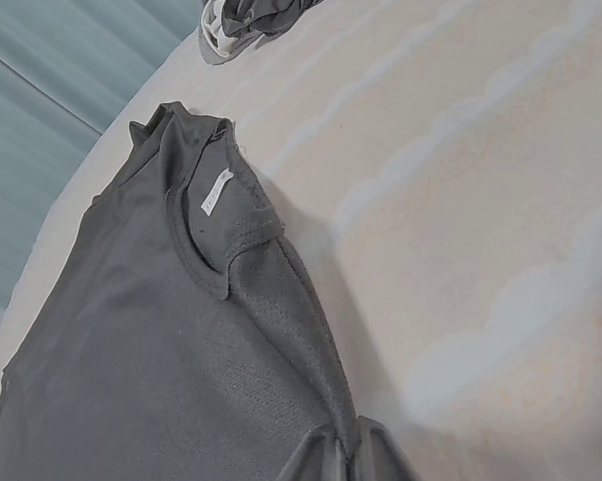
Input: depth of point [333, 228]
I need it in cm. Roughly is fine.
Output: approximately 14 centimeters
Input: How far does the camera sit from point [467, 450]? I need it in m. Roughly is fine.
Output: approximately 0.07 meters
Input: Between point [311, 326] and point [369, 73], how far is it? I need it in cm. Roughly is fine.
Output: approximately 15 centimeters
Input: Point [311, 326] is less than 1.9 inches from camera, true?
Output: no
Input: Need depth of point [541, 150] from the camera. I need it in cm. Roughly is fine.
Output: approximately 9 centimeters
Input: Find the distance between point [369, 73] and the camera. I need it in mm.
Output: approximately 184 millimeters
